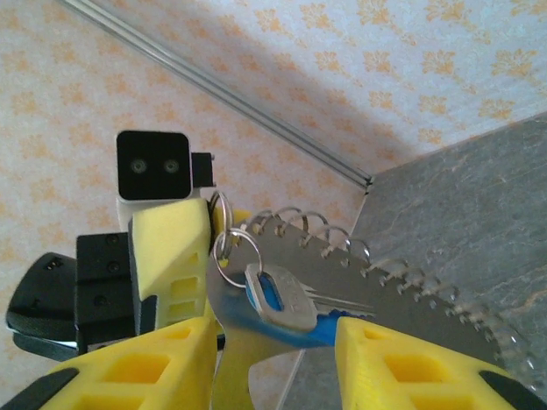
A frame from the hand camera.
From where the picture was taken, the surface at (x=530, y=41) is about 41.2 centimeters away.
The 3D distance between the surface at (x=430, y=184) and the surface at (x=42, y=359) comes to 84.0 centimeters.
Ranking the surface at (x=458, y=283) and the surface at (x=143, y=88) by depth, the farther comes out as the surface at (x=143, y=88).
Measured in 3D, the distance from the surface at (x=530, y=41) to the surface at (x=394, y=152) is 37.5 centimeters.
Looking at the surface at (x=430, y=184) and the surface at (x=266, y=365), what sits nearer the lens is the surface at (x=430, y=184).
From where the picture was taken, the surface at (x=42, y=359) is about 68.6 centimeters away.
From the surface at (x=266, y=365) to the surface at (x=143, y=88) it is 70.9 centimeters.
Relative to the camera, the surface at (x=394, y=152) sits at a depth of 77.7 centimeters.
